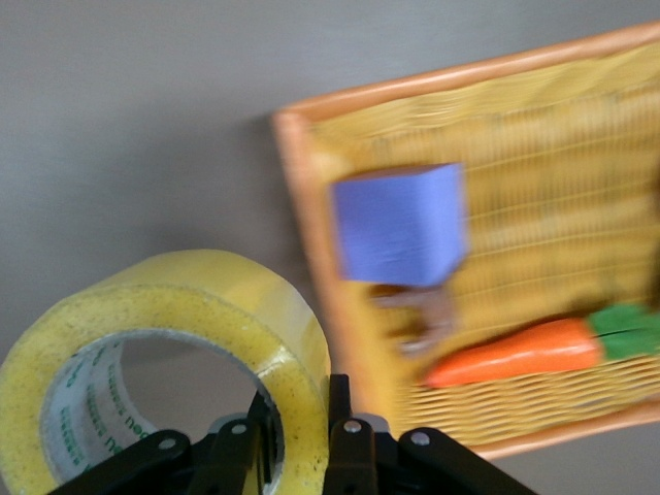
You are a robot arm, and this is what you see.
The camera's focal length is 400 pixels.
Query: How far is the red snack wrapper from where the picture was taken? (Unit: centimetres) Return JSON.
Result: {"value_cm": null}
Query: Is there a toy carrot in this image? Return JSON.
Result: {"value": true}
Query: Distance, the spot at column 179, row 458 to the purple cube at column 401, row 223? (Unit: centimetres) Return JSON.
Result: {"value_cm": 15.6}
